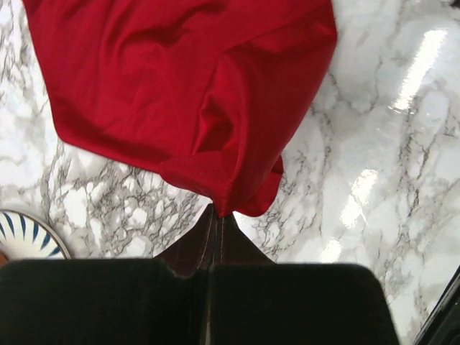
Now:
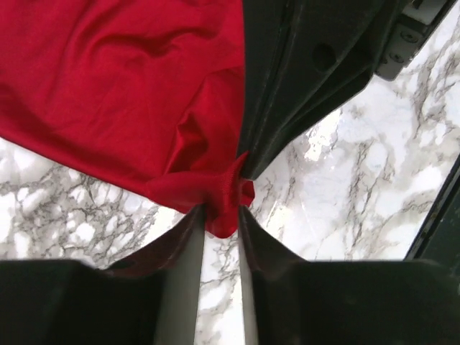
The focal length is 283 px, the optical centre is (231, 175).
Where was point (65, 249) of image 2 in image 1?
[127, 231]
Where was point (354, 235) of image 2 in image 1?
[409, 204]
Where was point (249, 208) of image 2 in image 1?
[282, 184]
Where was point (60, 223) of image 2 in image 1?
[119, 210]
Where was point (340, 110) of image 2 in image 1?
[378, 60]
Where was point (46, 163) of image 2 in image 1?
[101, 160]
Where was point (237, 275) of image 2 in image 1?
[278, 251]
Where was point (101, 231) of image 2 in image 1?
[152, 214]
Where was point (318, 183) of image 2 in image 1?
[359, 149]
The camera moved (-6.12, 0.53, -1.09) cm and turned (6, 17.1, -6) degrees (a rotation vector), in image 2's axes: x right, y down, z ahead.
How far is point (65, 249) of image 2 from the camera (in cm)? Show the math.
Same point in image 1: (127, 231)
Lens distortion: small
Corrected for the turn = (127, 231) rotated by (-6, -17.1, 6) degrees = (2, 258)
Shift in x = 2 − 65 = -63 px
Pixels from centre = 2 − 231 = -229 px
Depth = (focal length × move right − pixels from centre × move ahead) / shift = (283 × (-6.12) − (-229) × (-1.09)) / (-63) = (-1731.96 − 249.61) / (-63) = -1981.57 / (-63) = 31.5 cm
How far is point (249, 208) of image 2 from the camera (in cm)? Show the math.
Same point in image 1: (282, 184)
Lens distortion: small
Corrected for the turn = (282, 184) rotated by (-6, -17.1, 6) degrees = (194, 215)
Shift in x = 194 − 249 = -55 px
Pixels from centre = 194 − 231 = -37 px
Depth = (focal length × move right − pixels from centre × move ahead) / shift = (283 × (-6.12) − (-37) × (-1.09)) / (-55) = (-1731.96 − 40.33) / (-55) = -1772.29 / (-55) = 32.2 cm
